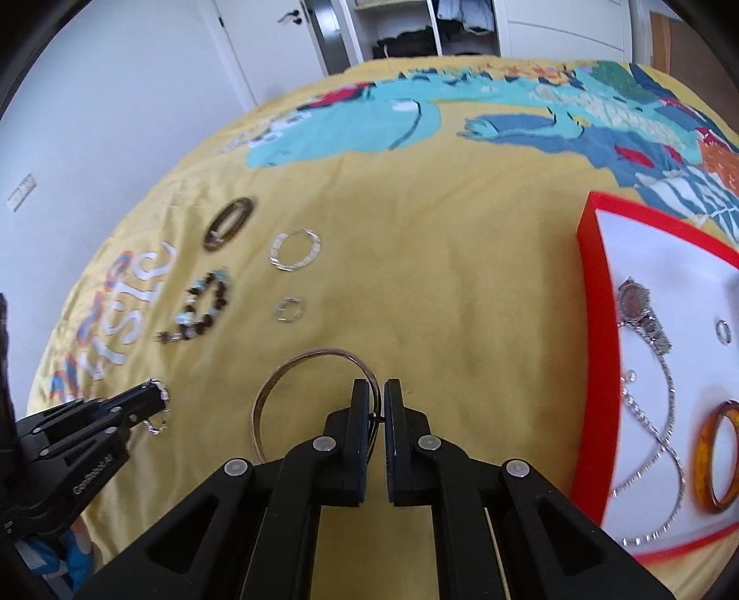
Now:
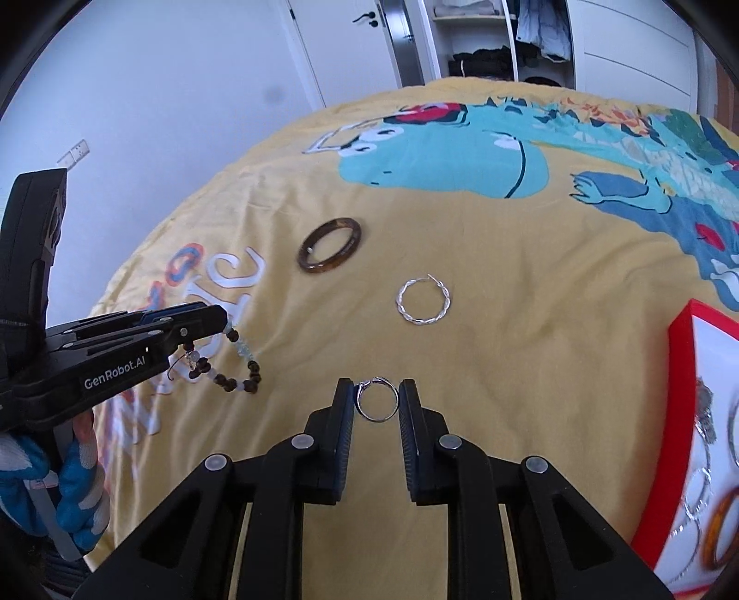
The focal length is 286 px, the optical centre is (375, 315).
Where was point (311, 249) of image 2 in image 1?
[214, 232]
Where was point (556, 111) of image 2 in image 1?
[467, 74]
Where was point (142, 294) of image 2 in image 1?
[88, 306]
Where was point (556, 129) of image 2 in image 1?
[462, 88]
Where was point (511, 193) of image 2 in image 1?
[396, 145]
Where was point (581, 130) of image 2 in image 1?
[489, 85]
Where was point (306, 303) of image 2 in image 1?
[204, 276]
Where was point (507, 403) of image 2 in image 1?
[368, 326]
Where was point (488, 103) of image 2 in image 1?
[400, 77]
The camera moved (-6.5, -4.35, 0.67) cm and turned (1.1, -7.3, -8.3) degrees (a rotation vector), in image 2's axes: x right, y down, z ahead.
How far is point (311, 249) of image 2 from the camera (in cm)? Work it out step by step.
In image 1: (214, 232)
Lens distortion: too large to triangulate
Depth ≈ 29.4 cm
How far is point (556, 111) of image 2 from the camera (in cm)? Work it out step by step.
In image 1: (467, 74)
Lens distortion: too large to triangulate
Depth ≈ 43.6 cm
